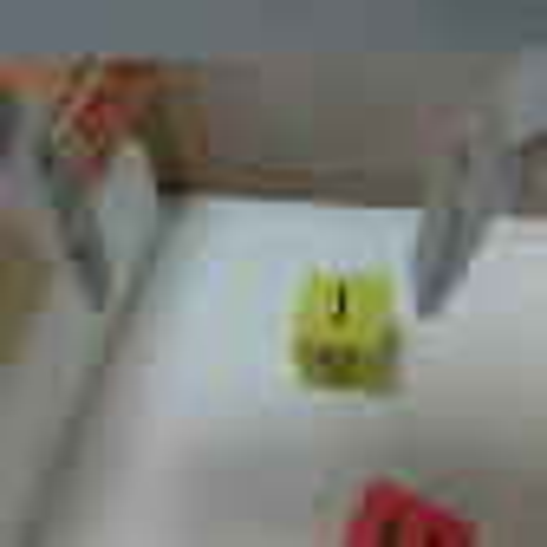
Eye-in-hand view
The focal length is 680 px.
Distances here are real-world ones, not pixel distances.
straight-line distance pixel (x=198, y=478) to pixel (x=87, y=517) - 43 mm
pixel (x=485, y=74) depth - 403 mm
camera-to-pixel (x=367, y=244) distance - 336 mm
pixel (x=87, y=517) depth value - 260 mm
camera range to pixel (x=439, y=113) - 426 mm
lens-to-pixel (x=374, y=315) distance - 263 mm
